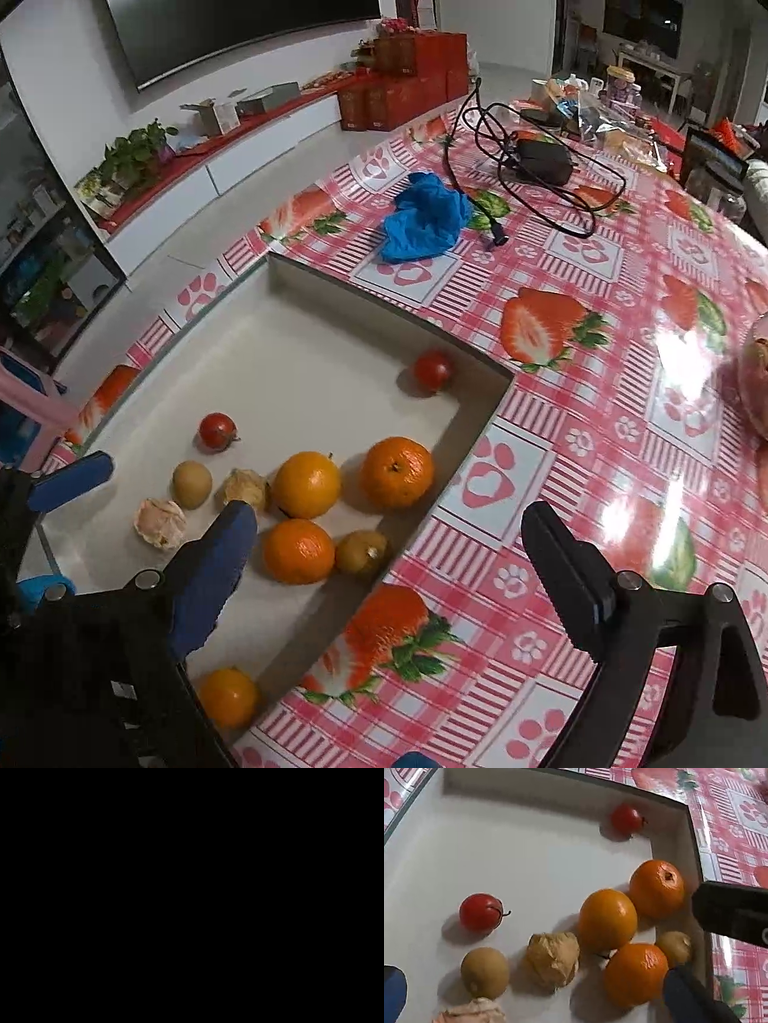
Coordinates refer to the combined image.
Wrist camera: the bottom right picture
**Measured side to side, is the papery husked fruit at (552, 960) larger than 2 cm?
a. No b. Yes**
b

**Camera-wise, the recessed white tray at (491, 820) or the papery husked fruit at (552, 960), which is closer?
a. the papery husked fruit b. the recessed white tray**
a

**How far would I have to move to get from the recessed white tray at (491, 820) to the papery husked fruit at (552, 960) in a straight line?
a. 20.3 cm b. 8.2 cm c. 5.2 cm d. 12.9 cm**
d

